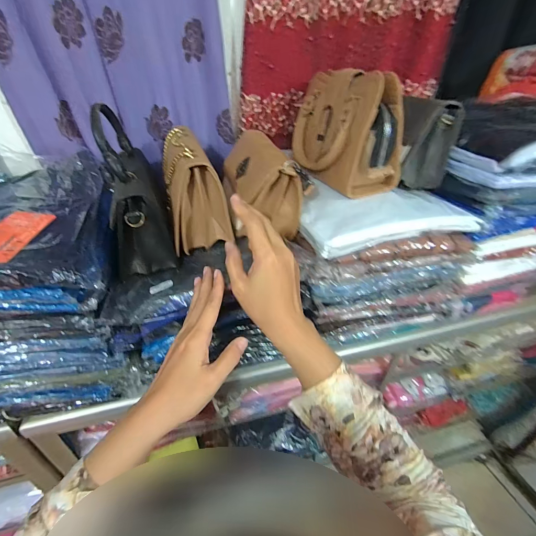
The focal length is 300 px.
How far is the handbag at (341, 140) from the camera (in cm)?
48.6
